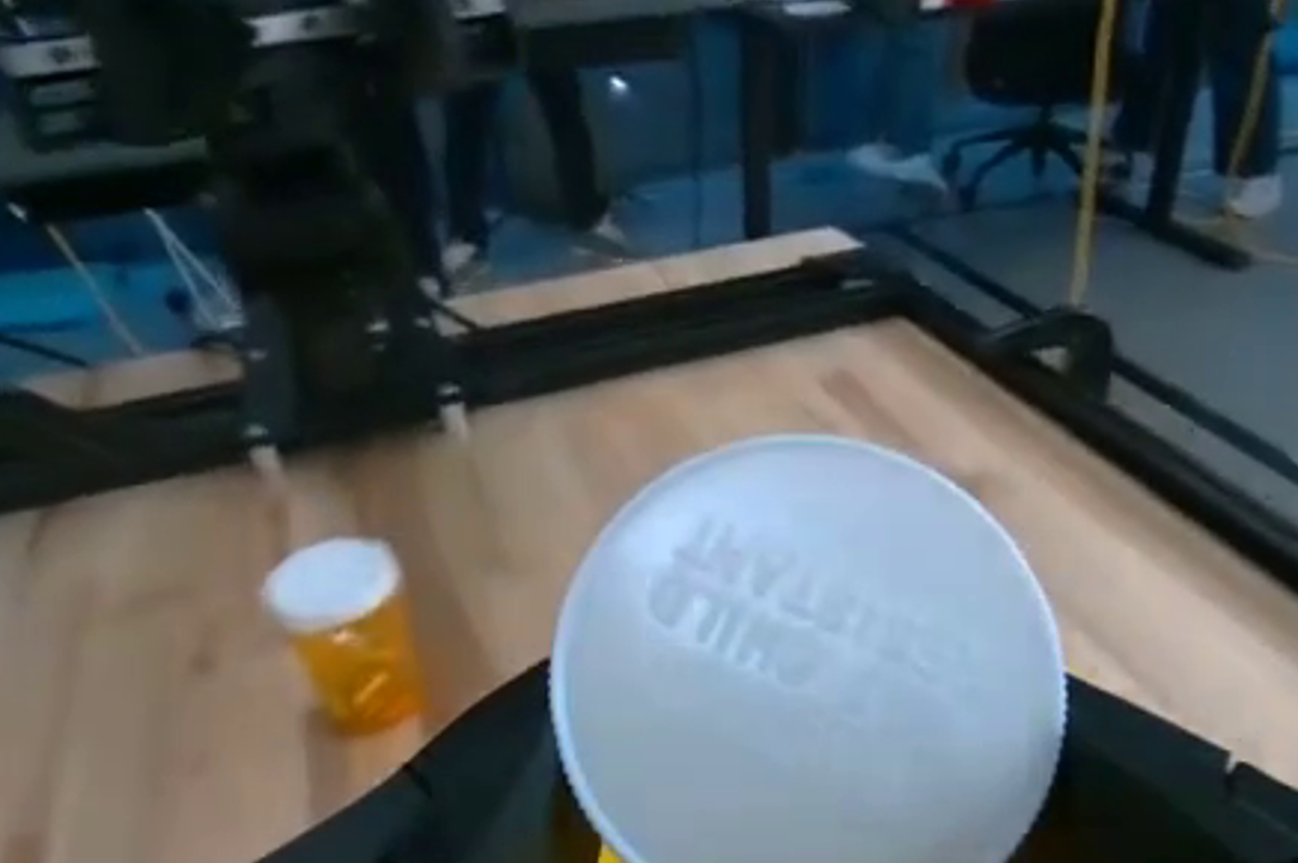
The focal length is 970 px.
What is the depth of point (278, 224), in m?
0.489
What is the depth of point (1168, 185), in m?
3.017
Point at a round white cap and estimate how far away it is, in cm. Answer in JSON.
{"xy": [808, 694], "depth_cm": 7.7}
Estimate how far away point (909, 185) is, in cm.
326.1
